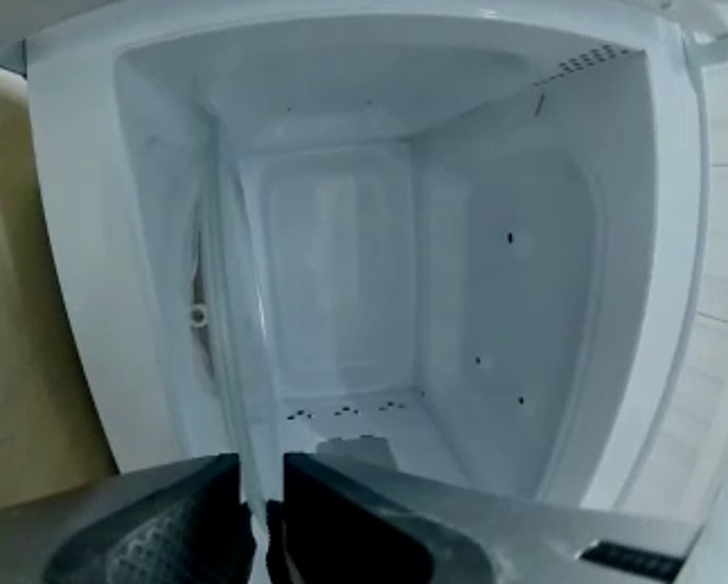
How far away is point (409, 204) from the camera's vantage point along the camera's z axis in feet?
1.215

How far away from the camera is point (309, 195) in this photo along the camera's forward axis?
34.9 cm

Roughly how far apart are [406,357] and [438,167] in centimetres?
21.8

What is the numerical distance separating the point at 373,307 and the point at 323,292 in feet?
0.200

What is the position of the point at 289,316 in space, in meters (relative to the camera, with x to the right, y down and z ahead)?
(-0.085, 0.029, 0.392)

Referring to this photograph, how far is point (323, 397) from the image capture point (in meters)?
0.419

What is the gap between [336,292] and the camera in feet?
1.285

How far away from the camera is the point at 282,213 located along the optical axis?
348 millimetres

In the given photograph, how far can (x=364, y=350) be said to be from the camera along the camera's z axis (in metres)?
0.417

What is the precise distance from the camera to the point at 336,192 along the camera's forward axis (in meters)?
0.354

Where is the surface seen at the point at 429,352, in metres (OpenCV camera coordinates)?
(0.071, 0.064, 0.374)

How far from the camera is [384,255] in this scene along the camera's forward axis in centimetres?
38.7

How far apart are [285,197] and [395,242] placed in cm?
13.0

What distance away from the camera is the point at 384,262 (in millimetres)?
390

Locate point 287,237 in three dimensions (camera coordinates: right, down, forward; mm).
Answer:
(-81, -59, 359)
